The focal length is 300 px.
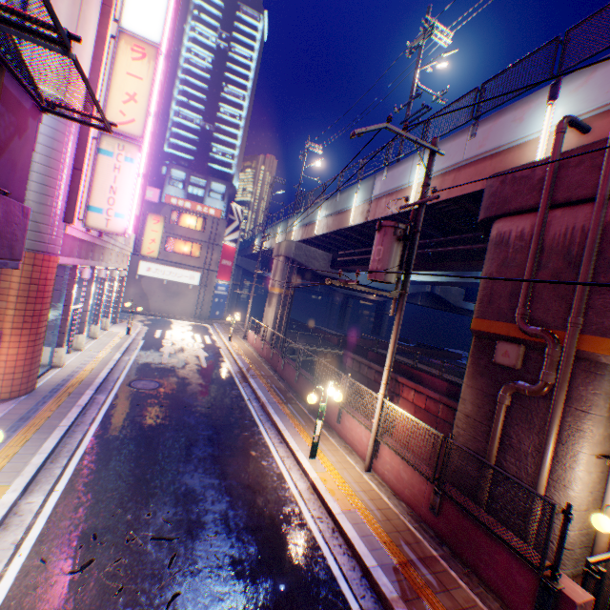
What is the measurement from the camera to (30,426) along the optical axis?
8008mm

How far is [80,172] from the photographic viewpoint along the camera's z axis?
32.4 feet

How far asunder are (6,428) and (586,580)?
500 inches

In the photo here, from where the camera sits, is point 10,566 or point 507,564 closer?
point 10,566

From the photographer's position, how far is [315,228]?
74.4ft

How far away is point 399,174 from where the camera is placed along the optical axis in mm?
14141

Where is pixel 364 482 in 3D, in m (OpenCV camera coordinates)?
(1.66, 4.95, 8.49)

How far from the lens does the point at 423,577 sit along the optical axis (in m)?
5.75

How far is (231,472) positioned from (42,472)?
13.6 ft

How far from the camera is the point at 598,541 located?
19.3ft

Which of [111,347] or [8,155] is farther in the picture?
[111,347]

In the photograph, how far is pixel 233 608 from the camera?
4727 millimetres

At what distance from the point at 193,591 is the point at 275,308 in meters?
21.9

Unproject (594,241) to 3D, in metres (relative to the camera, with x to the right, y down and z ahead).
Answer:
(5.83, -1.28, 6.15)

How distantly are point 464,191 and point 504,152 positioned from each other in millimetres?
1531

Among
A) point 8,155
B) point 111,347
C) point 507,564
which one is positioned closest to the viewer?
point 8,155

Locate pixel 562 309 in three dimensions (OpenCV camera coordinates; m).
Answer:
(5.63, 0.09, 6.66)

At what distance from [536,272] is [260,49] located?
247 ft

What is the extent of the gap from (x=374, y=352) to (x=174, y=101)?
194 ft

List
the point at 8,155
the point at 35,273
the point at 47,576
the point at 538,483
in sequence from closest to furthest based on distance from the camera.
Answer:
the point at 47,576, the point at 8,155, the point at 538,483, the point at 35,273

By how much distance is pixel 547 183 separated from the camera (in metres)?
7.14

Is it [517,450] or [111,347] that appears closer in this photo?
[517,450]

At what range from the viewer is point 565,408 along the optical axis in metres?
6.36
